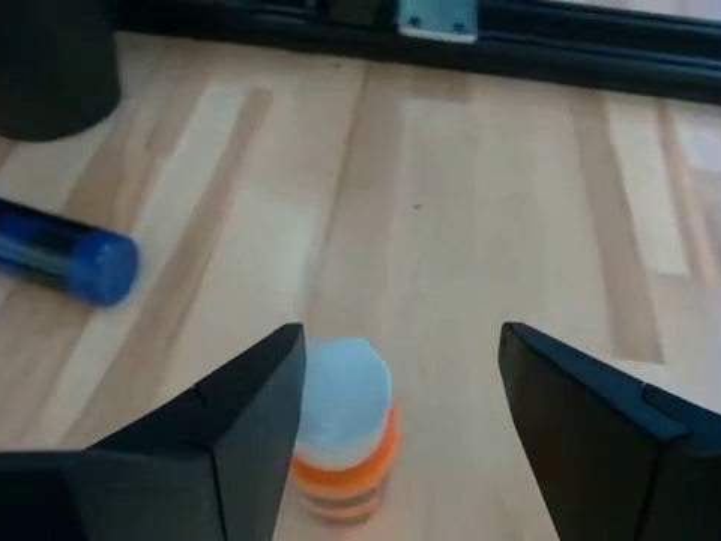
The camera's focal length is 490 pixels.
- How far should you strafe to line up with the cap @ (x=343, y=394) in centimetres?
- 1.6 cm left
